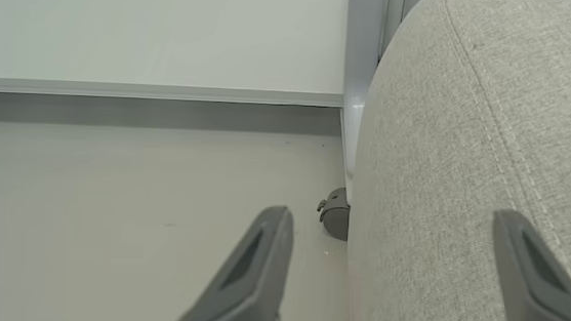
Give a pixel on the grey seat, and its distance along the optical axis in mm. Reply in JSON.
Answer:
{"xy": [537, 122], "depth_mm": 178}

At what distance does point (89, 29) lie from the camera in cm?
64.5

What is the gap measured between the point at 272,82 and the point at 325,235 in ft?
0.72

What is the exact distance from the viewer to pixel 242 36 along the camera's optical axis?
63.5cm

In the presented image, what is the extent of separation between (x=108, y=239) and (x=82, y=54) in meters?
0.24

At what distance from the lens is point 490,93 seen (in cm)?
20.5

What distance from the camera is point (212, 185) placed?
25.43 inches

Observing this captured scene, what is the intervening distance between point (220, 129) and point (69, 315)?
319mm

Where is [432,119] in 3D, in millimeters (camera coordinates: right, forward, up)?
(68, 229, 19)

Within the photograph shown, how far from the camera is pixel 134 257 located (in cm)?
56.0

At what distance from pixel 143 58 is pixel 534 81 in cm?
55.1

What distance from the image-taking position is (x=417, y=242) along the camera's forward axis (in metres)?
0.20

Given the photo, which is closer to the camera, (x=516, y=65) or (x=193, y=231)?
(x=516, y=65)

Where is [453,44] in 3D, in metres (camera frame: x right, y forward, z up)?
(0.086, 0.252, 0.060)

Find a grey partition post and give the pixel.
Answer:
(383, 19)

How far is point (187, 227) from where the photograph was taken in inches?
23.36

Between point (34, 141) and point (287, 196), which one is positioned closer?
point (287, 196)

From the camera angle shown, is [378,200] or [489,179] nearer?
[489,179]

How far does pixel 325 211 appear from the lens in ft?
1.85
